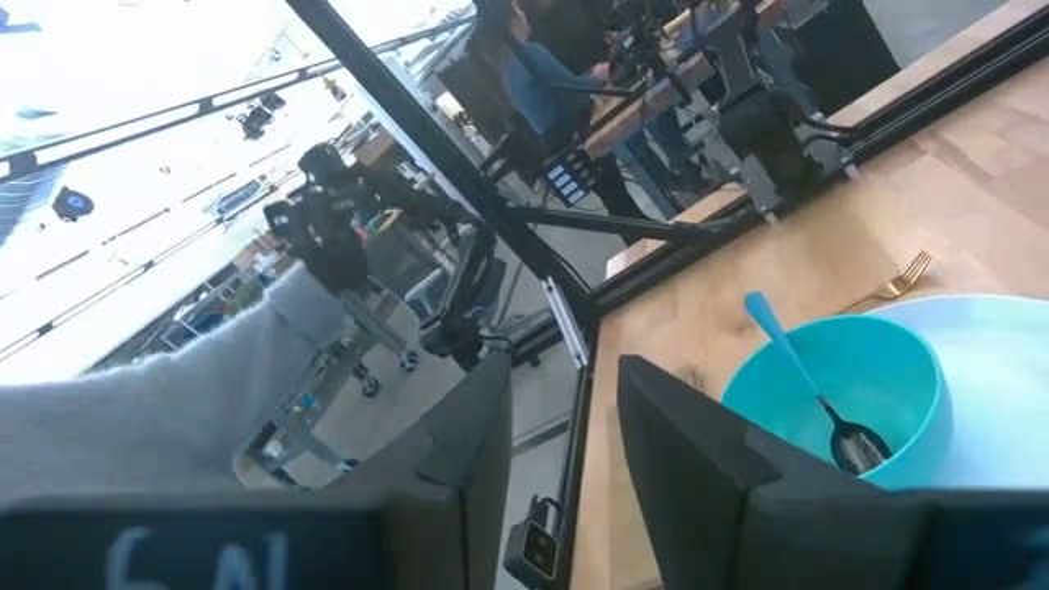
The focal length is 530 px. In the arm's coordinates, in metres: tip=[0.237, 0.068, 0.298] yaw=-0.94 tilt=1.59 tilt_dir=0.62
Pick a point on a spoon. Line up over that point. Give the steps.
Spoon: at (813, 394)
Where the gripper would land: below the picture
Offset right in the picture: about 0.062 m
Offset up in the picture: about 0.284 m
Picture right, in the arm's axes = (cos(yaw), sin(yaw)) = (cos(-0.94), sin(-0.94)) = (0.590, -0.808)
Picture up, in the arm's axes = (-sin(yaw), cos(yaw)) = (0.808, 0.590)
Move = offset right * picture right + offset up * picture up = 0.062 * (0.590, -0.808) + 0.284 * (0.808, 0.590) = (0.266, 0.117) m
Target = tip + move = (0.237, 0.068) + (0.266, 0.117) = (0.503, 0.185) m
Distance to move = sqrt(0.266^2 + 0.117^2) = 0.291 m
Lined up to begin with (within 0.02 m)? 0.291 >= 0.02, so no
